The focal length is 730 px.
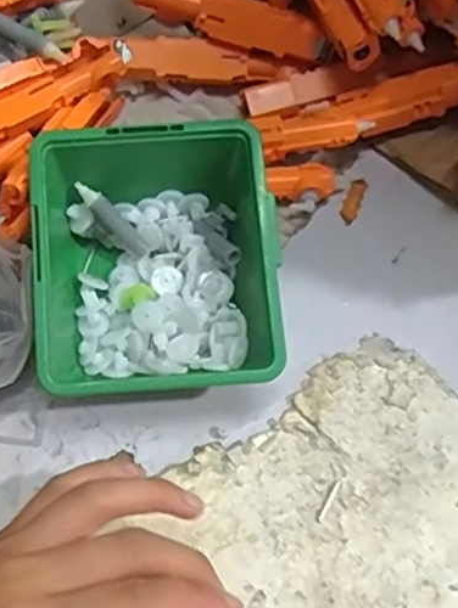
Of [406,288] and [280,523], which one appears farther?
[406,288]

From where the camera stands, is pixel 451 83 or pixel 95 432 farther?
pixel 451 83

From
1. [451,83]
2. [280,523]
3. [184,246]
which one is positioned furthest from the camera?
[451,83]

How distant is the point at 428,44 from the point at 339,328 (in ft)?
0.550

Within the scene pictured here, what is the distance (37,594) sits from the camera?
9.49 inches

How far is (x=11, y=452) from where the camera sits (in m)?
0.335

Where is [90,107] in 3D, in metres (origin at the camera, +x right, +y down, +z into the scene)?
(-0.074, -0.105, 0.386)

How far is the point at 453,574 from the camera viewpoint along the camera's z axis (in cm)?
32.6

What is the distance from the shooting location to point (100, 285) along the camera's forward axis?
1.203 feet

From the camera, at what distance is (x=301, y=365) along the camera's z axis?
36.7cm

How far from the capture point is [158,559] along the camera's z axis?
0.849ft

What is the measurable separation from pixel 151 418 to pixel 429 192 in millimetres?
201

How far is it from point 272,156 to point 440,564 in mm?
219

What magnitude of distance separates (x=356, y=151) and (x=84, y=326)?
7.44 inches

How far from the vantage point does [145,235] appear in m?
0.374

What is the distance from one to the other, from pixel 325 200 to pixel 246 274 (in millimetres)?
80

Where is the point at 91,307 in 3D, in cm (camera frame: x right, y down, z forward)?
(-6.9, 0.2, 36.0)

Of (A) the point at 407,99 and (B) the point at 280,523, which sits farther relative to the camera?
(A) the point at 407,99

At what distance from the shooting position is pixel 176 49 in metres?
0.427

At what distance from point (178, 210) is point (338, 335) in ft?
0.339

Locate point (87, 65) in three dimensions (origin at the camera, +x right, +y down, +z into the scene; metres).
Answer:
(-0.076, -0.128, 0.387)

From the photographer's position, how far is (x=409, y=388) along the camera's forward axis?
0.365m

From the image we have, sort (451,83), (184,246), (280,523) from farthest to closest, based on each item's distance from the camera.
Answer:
(451,83) → (184,246) → (280,523)
